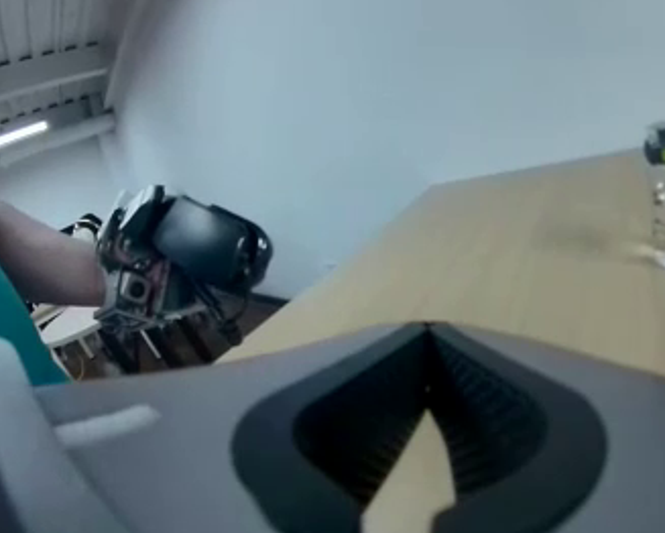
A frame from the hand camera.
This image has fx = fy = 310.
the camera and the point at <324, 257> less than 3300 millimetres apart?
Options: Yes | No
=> Yes
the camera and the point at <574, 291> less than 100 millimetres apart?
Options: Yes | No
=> No
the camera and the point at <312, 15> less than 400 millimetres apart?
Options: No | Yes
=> No
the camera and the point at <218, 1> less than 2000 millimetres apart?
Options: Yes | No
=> Yes
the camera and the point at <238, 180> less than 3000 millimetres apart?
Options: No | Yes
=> Yes
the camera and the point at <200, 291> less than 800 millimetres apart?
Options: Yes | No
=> Yes
